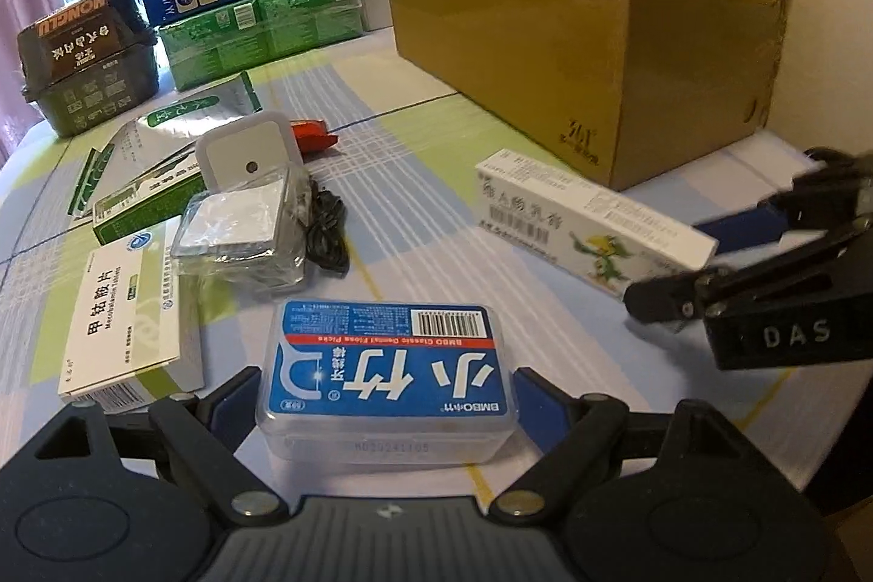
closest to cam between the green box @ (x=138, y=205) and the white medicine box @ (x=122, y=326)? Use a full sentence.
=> Comparing the green box @ (x=138, y=205) with the white medicine box @ (x=122, y=326), the nearer to the camera is the white medicine box.
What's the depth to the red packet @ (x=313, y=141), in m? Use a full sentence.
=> In this image, the depth of the red packet @ (x=313, y=141) is roughly 0.33 meters.
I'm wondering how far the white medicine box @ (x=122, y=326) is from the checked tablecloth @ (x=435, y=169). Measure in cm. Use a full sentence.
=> A straight line from the checked tablecloth @ (x=435, y=169) to the white medicine box @ (x=122, y=326) would be 22 centimeters long.
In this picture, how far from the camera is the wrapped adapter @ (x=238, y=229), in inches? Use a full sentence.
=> In this image, the depth of the wrapped adapter @ (x=238, y=229) is roughly 9 inches.
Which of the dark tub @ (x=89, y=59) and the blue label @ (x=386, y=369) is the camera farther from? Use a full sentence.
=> Between the dark tub @ (x=89, y=59) and the blue label @ (x=386, y=369), the more distant from the lens is the dark tub.
